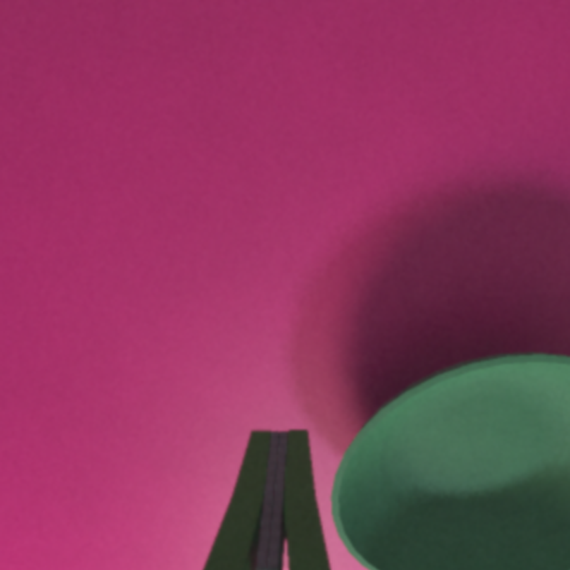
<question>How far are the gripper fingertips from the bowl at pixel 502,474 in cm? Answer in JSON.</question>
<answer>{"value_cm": 14.0}</answer>
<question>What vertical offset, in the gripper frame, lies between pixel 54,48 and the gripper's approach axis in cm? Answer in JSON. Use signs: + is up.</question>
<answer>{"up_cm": 9.1}</answer>
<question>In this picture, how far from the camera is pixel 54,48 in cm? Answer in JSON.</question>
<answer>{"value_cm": 14.2}</answer>
